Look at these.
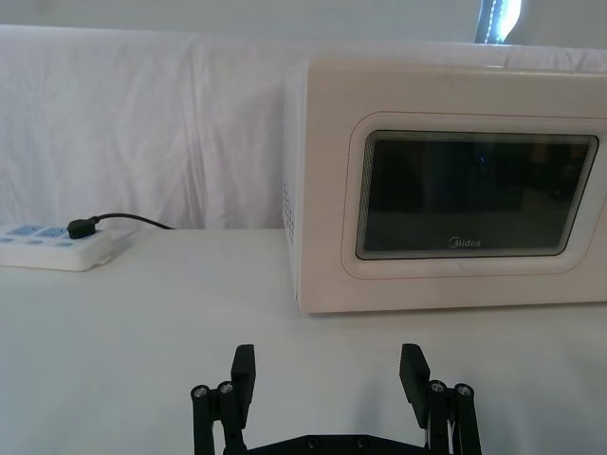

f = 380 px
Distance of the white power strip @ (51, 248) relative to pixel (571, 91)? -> It comes to 0.587 metres.
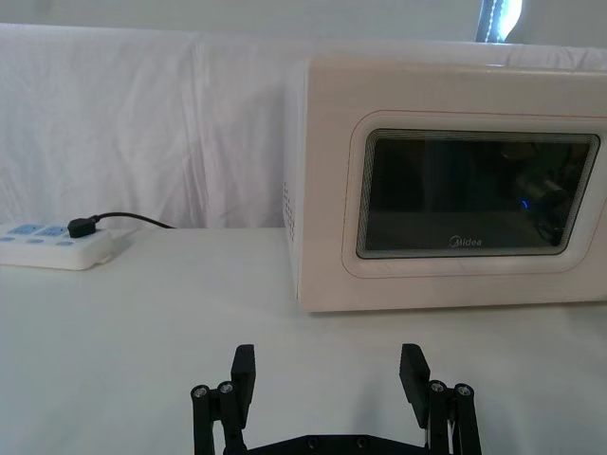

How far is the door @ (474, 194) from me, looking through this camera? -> Approximately 0.366 metres.
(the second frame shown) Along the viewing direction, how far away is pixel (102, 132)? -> The depth is 0.614 metres.
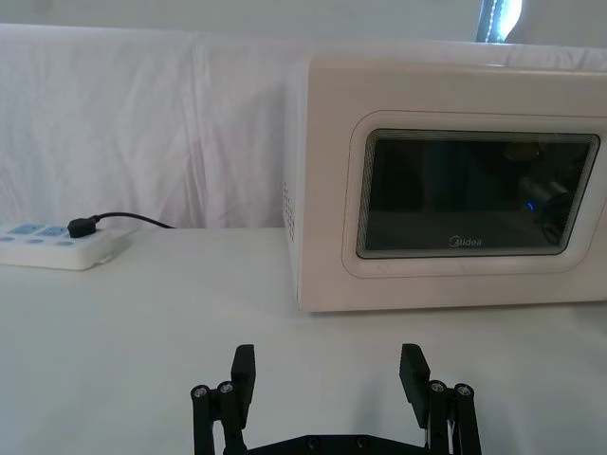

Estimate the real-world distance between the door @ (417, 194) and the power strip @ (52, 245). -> approx 0.442 metres
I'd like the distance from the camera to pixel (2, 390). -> Depth: 0.294 metres.
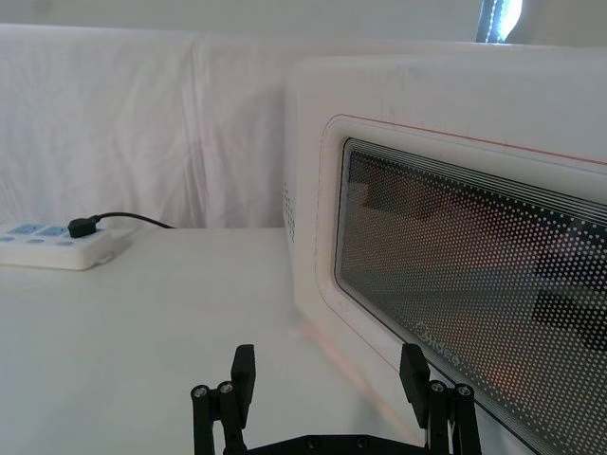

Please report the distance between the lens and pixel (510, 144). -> Its depth is about 0.165 metres.
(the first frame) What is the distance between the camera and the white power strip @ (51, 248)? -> About 0.465 metres.
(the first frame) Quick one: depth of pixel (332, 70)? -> I'd say 0.299 metres.
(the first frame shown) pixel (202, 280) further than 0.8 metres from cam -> no
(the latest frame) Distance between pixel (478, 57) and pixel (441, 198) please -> Roughly 0.073 metres.
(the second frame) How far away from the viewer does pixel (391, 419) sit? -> Pixel (391, 419) sits about 0.279 metres away.
